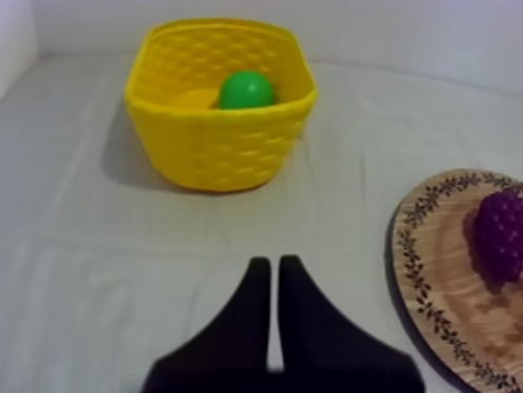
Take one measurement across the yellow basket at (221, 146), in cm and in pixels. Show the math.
Actual span ≈ 18.3 cm
Opposite edges: (125, 105), (313, 105)
Apparent span = 313 - 125 = 188 px
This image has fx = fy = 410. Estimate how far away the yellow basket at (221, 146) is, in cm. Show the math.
Depth = focal length * actual span / apparent span = 410 * 18.3 / 188 = 39.9 cm
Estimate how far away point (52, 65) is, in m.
0.64
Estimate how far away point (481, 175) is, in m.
0.49
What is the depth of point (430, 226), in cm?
42.8
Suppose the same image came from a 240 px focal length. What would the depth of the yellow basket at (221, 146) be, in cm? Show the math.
Depth = focal length * actual span / apparent span = 240 * 18.3 / 188 = 23.4 cm
